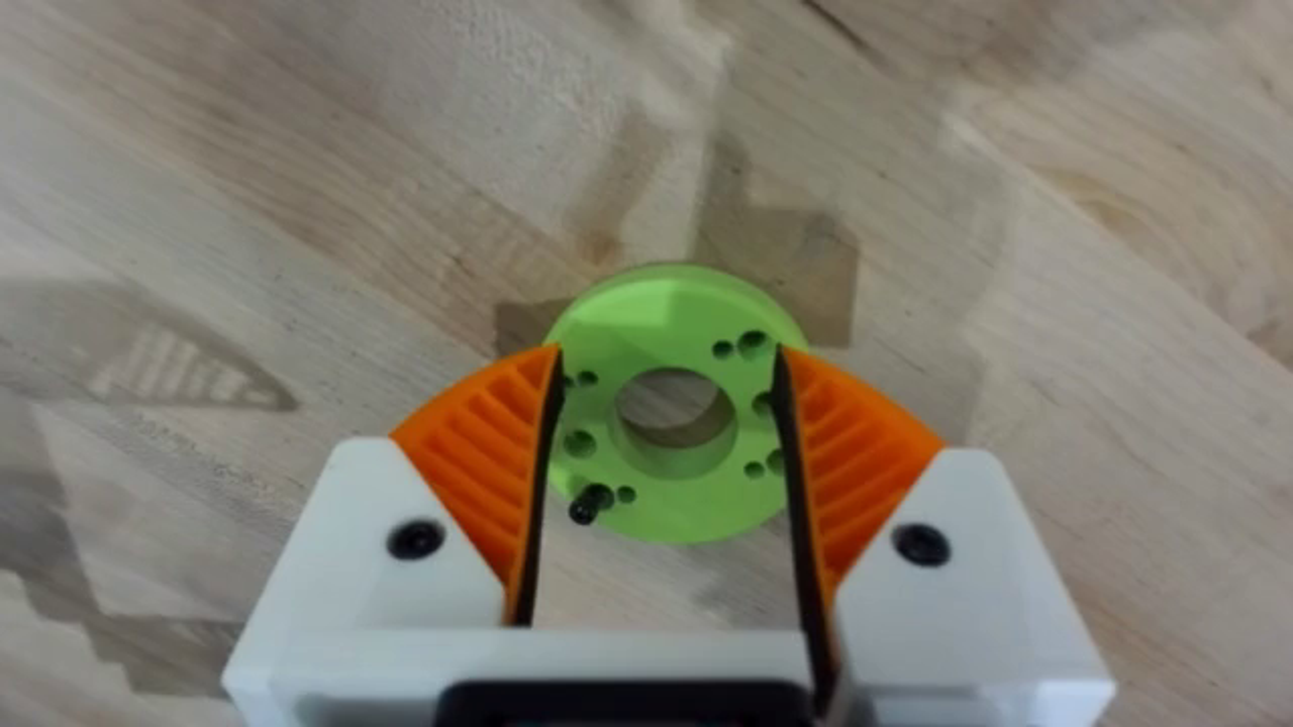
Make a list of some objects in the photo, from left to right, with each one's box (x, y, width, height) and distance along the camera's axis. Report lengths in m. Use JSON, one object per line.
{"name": "black screw", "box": [386, 519, 58, 40], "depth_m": 0.098}
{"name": "black screw", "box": [568, 483, 46, 42], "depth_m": 0.232}
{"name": "black screw", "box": [891, 523, 61, 44], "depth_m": 0.096}

